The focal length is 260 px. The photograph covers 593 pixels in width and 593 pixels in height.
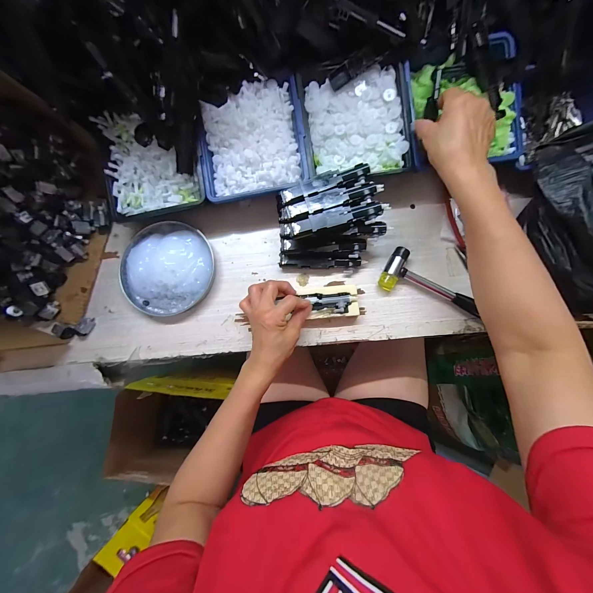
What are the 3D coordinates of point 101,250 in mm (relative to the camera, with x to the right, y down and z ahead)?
(-318, -75, 423)

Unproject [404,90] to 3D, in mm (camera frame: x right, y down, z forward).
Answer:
(147, -280, 354)

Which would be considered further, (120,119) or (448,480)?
(120,119)

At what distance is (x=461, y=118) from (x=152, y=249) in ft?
1.40

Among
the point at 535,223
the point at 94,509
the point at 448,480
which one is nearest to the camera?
the point at 448,480

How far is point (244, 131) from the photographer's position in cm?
36.3

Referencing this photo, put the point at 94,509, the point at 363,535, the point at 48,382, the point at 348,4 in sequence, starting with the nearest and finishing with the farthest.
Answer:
the point at 363,535 < the point at 348,4 < the point at 48,382 < the point at 94,509

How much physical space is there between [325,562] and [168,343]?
32.8 centimetres

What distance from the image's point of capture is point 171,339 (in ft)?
1.32

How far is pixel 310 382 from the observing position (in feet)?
1.81

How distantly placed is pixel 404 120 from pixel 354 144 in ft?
0.24

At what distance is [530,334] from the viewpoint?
0.814ft

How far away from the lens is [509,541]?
173 millimetres

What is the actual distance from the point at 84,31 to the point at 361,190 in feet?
1.16

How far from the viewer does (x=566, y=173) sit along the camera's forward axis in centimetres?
31.5

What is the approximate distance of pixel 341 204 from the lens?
33.3 centimetres

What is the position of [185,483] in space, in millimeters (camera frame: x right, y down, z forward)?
(-130, 219, 305)

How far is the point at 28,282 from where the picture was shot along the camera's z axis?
382mm

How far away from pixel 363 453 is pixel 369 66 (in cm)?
48.7

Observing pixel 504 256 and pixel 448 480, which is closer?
pixel 448 480

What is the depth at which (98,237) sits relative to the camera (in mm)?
422

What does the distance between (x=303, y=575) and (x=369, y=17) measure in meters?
0.57

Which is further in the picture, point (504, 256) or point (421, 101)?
point (421, 101)
